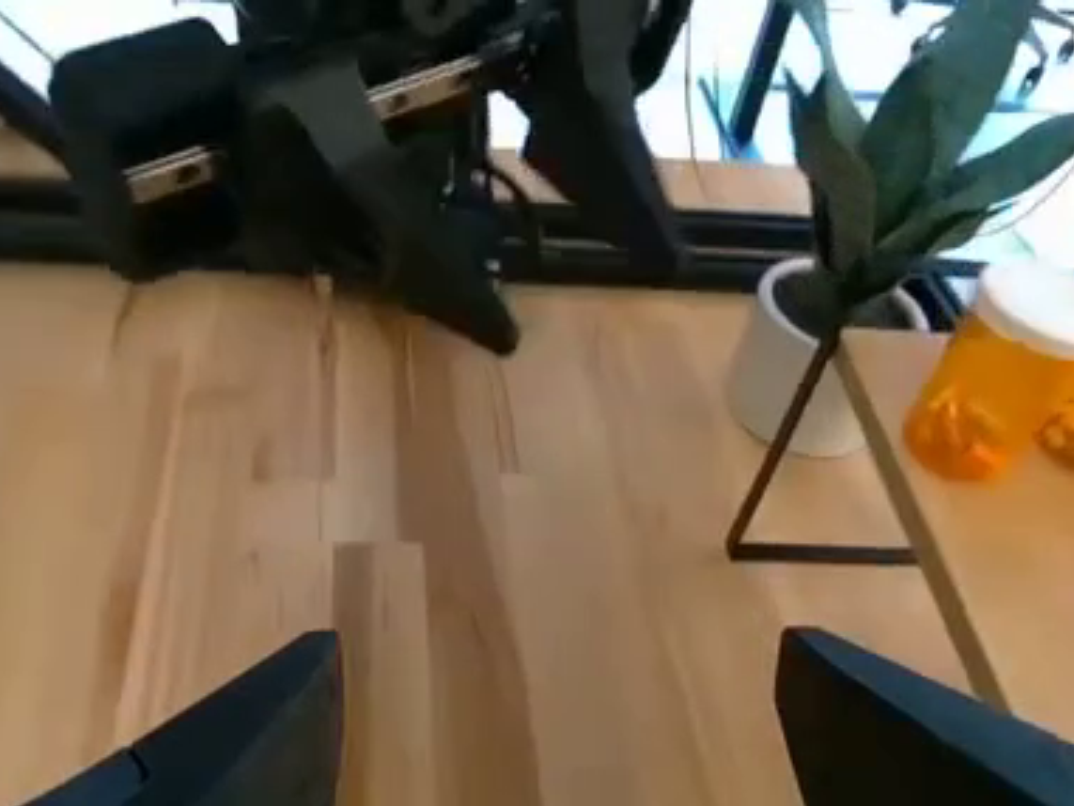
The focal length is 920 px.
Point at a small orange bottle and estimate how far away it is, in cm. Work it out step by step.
Pixel: (1044, 322)
Edge pixels: (962, 479), (1070, 271)
Span in pixels = √((1070 - 962)² + (479 - 271)²) = 234 px
Physical span ≈ 7.4 cm
Depth = focal length × physical span / span in pixels = 920 × 7.4 / 234 = 29.1 cm
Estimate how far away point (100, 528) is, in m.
0.441
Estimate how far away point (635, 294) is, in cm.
61.9
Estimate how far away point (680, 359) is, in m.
0.580
